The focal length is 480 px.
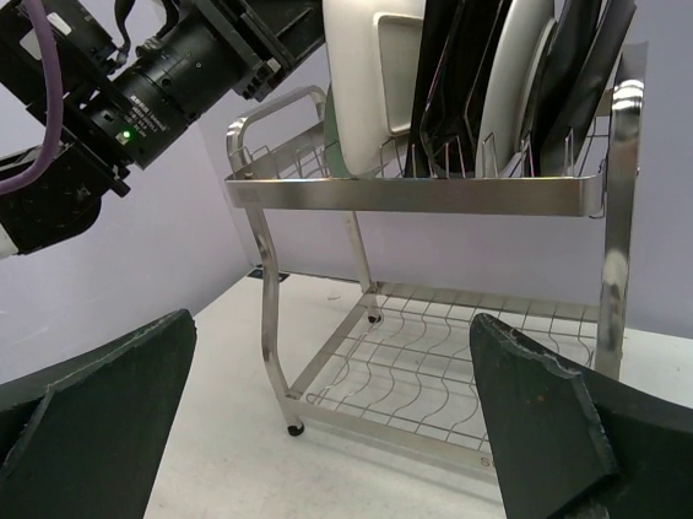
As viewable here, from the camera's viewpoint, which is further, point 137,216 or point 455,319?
point 137,216

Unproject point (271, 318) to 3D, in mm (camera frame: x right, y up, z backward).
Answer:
(-93, -74, -597)

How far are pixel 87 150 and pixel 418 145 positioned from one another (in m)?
0.249

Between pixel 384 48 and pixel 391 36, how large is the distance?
0.015m

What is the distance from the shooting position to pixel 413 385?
70.0 centimetres

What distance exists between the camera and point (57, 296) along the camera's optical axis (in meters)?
0.812

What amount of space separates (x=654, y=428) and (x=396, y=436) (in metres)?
0.518

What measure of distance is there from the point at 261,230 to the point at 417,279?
1.491ft

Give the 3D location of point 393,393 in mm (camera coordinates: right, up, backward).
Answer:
(68, -195, -694)

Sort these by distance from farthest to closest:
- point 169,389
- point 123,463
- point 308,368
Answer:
1. point 308,368
2. point 169,389
3. point 123,463

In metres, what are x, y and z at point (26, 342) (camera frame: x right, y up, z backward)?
(-0.524, -0.137, -0.781)

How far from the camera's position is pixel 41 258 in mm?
786

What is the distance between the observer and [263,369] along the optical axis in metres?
0.807

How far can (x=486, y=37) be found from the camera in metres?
0.362

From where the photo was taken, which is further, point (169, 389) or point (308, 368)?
point (308, 368)

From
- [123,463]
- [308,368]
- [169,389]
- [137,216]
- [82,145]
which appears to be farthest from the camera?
[137,216]

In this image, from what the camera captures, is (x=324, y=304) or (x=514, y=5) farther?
(x=324, y=304)

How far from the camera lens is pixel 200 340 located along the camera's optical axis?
0.928 metres

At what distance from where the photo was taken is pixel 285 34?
35.5 cm

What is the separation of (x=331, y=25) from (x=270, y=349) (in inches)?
15.16

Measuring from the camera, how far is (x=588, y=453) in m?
0.076

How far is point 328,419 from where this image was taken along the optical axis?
0.608 meters
